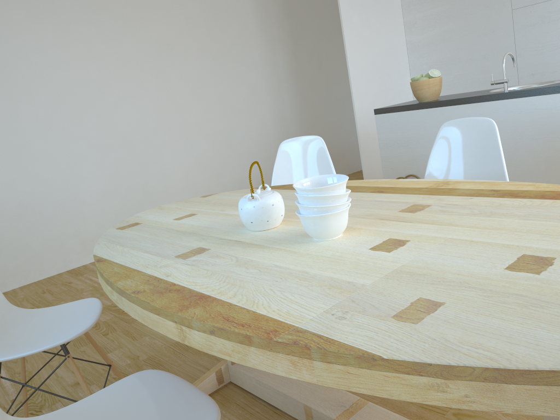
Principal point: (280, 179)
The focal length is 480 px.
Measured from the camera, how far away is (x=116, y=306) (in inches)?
123

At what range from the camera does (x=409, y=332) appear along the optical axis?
29.5 inches

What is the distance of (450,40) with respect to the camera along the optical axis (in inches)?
186

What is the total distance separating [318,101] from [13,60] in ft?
11.4

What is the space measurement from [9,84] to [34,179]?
0.78 metres

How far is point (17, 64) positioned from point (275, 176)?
258cm

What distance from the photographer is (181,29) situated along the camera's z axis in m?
4.88

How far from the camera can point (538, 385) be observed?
2.02 feet

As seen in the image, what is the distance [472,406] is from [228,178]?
470 cm

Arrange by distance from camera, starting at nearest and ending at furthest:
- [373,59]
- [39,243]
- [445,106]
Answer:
[445,106]
[39,243]
[373,59]

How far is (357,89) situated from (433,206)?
3.29m

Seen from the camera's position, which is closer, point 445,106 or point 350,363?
point 350,363

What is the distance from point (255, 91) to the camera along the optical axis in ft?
18.0

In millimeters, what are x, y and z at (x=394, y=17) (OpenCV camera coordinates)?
(1164, -1650, 4939)

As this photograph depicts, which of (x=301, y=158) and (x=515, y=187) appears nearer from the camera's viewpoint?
(x=515, y=187)

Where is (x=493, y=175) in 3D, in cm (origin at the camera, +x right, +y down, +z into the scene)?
(90, -2, 204)

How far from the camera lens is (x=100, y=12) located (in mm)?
4353

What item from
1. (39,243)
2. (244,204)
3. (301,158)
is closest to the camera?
(244,204)

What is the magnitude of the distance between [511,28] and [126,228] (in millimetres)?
3865

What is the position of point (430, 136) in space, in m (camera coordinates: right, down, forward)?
(0.96, -0.27, 3.08)

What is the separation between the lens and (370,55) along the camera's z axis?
4699mm

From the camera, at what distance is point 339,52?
6405 mm

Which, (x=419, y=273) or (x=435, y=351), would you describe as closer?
(x=435, y=351)
